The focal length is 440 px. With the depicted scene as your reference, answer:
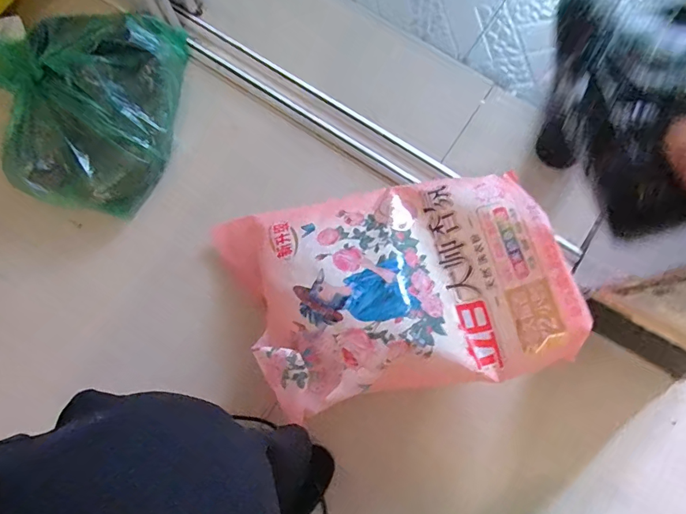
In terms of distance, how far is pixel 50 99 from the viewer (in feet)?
1.84

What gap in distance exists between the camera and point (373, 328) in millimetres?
470

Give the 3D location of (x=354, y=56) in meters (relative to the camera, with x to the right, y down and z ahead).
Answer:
(0.021, -0.358, 0.779)

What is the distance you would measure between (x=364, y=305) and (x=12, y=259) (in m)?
0.80

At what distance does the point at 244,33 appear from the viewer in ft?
2.51

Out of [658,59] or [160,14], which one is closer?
[658,59]

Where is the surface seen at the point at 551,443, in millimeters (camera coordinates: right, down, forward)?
(270, 241, 563)

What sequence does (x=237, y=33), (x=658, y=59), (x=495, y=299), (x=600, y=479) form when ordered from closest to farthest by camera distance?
(x=658, y=59) < (x=495, y=299) < (x=600, y=479) < (x=237, y=33)

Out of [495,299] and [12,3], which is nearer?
[495,299]

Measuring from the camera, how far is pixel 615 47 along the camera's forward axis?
0.26m

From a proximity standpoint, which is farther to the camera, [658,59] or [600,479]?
[600,479]

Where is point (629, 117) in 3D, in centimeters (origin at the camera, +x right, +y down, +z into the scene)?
(15.0, -7.3, 22.7)

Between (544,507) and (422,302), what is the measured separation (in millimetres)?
319

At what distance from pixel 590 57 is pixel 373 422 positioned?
1.489 ft

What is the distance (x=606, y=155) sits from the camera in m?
0.23

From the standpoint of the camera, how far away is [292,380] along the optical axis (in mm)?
498

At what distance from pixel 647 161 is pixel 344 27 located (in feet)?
2.18

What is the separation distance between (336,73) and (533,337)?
1.932ft

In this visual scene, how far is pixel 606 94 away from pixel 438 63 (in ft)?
1.70

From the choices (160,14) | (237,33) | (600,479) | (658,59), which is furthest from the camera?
(237,33)

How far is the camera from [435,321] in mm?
478

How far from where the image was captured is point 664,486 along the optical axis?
0.52m

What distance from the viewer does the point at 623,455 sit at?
1.794ft
